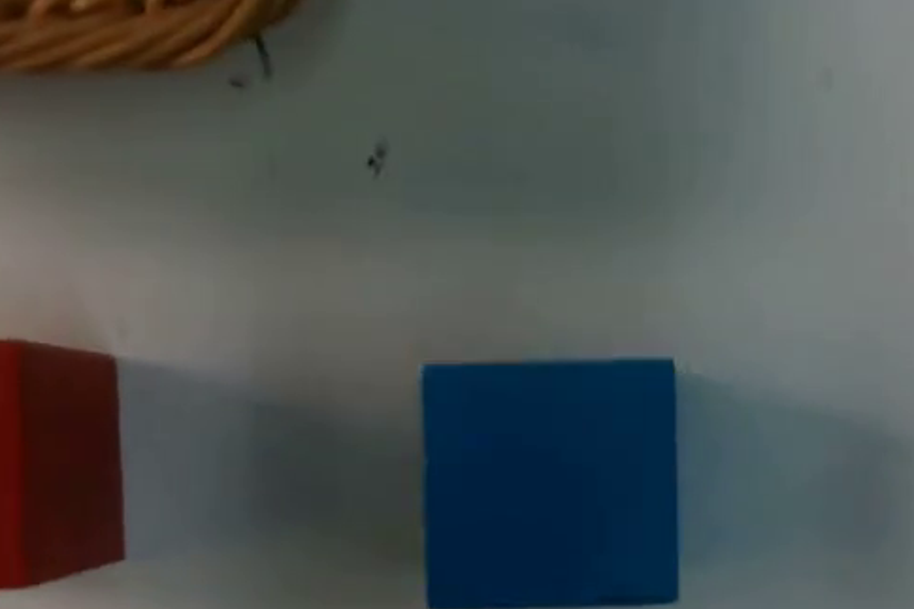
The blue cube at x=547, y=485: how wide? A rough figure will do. 5cm
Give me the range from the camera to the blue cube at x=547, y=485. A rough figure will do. 22cm
